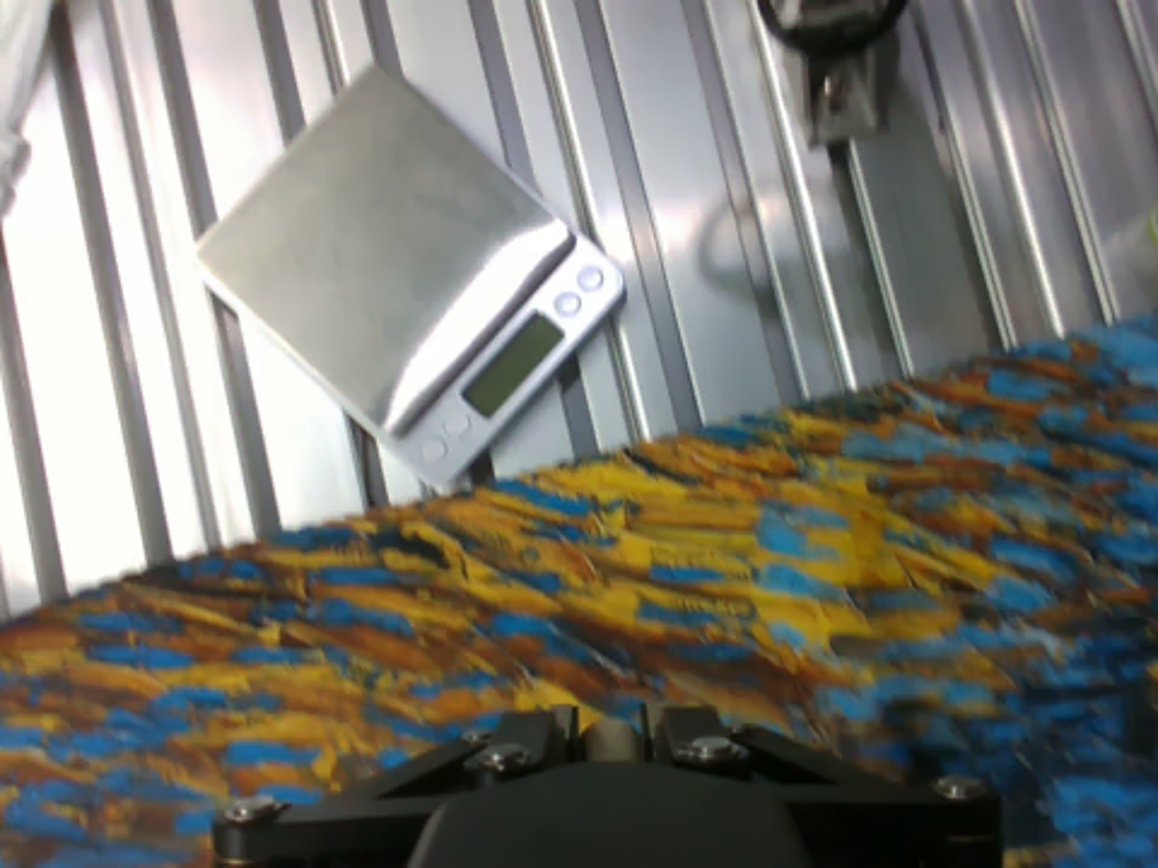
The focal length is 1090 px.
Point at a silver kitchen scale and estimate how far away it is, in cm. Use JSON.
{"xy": [392, 254], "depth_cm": 38.9}
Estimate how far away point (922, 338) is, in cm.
40.5
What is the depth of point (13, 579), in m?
0.392
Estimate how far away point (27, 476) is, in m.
0.397
